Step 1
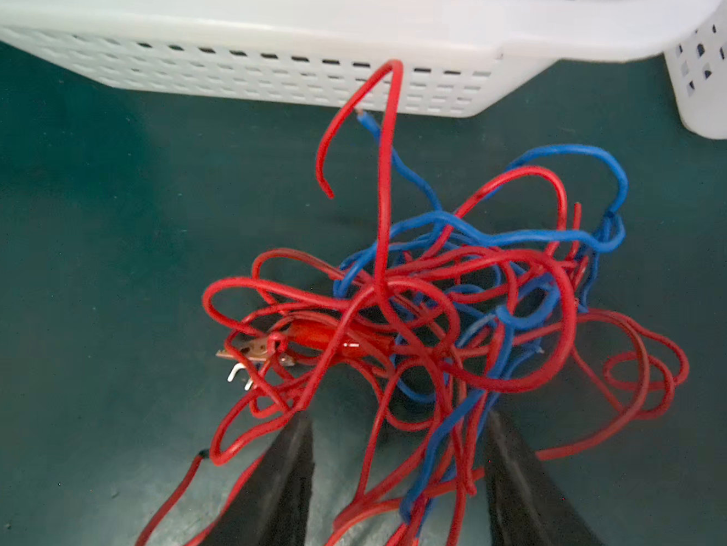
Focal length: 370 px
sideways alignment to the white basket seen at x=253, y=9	Left by 3.1 centimetres
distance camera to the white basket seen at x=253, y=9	8.2 centimetres
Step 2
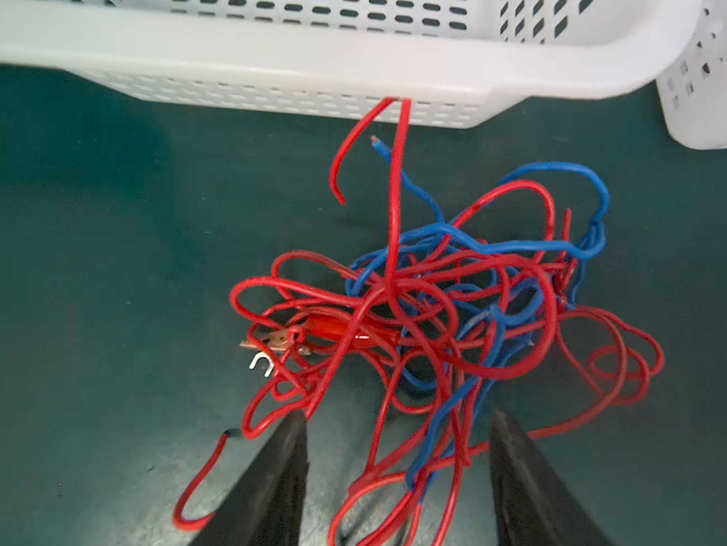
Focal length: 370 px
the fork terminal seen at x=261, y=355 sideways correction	Left by 6.4 centimetres
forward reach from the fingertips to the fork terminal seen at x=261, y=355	7.0 centimetres
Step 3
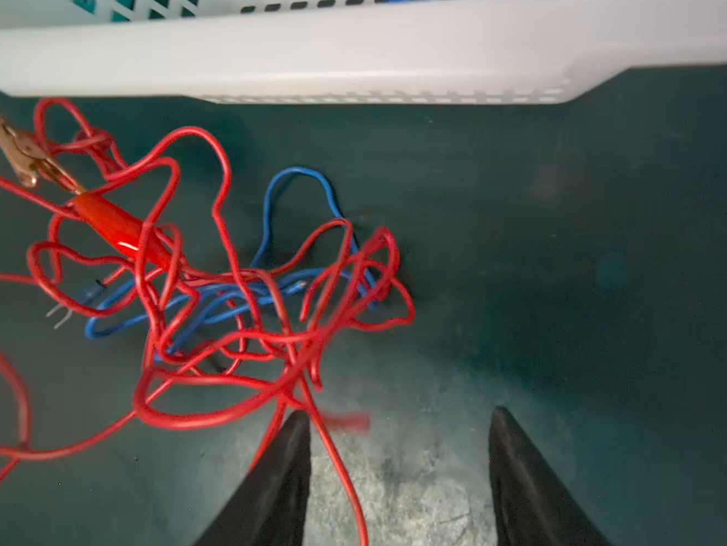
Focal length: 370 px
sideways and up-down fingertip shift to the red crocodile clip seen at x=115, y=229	Left by 11.6 centimetres; up by 1.5 centimetres
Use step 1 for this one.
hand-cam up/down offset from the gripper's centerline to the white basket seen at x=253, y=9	Up by 8.9 centimetres
